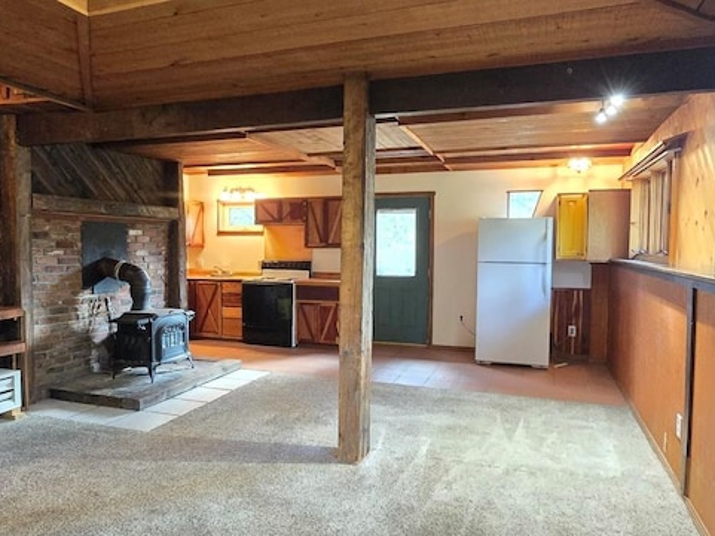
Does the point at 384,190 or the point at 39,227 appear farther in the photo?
the point at 384,190

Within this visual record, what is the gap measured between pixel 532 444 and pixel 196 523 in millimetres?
2225

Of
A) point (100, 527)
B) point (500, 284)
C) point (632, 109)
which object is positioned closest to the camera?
point (100, 527)

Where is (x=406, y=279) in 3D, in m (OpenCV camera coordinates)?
(0.64, 0.16, 6.82)

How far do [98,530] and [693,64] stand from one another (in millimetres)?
3634

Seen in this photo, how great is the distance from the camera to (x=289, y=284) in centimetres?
671

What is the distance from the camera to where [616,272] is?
18.2 feet

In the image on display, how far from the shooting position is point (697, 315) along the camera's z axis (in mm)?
2669

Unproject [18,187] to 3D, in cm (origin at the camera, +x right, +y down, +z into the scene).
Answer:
(-274, -65, 405)

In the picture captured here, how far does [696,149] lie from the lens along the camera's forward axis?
315 cm

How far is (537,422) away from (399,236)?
11.3 feet

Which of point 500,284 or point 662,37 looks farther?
point 500,284

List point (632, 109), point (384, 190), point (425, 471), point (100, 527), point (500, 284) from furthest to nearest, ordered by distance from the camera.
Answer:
point (384, 190) → point (500, 284) → point (632, 109) → point (425, 471) → point (100, 527)

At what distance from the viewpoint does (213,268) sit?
7810 millimetres

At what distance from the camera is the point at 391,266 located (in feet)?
22.7

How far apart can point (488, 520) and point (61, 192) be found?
14.0ft

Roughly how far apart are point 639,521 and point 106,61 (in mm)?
3891

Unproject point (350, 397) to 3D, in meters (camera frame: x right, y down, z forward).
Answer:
(-0.05, 0.80, 3.18)

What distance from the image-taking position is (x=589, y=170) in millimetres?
5953

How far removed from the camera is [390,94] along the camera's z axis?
3107 millimetres

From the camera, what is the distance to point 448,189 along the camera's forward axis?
6.57m

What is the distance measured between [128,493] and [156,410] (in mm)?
1446

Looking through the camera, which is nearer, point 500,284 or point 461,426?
point 461,426
